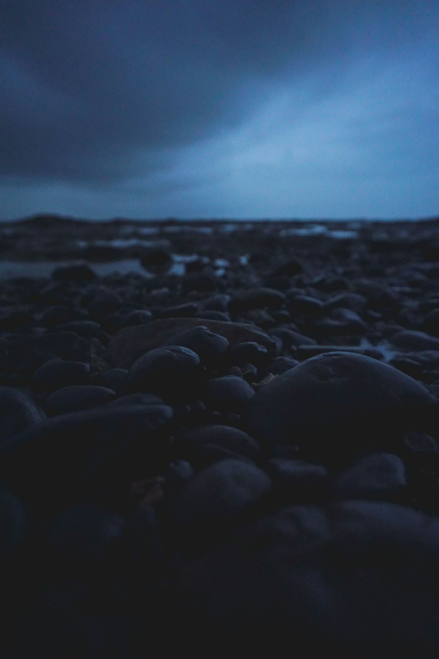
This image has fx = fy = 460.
**Tell me how far into the scene the smooth round stone located at x=169, y=329 sits, measured from the camera.**
~845 millimeters

**Say how far the gray rock located at x=372, y=478 is from the smooth round stone located at x=169, y=329.**
~480 millimeters

**How far into the scene is the wet stone located at x=221, y=492, counting from the camera?**
~416 millimeters

**Estimate how far the black rock located at x=217, y=439 lies from the wet stone located at x=221, y=492 in the physical scene.**
~95 millimeters

**What's the depth to the gray rock located at x=372, y=478?**
~457 millimeters

**If you measured from the camera, would the surface at x=160, y=446 or the surface at x=393, y=524 be closer?**
the surface at x=393, y=524

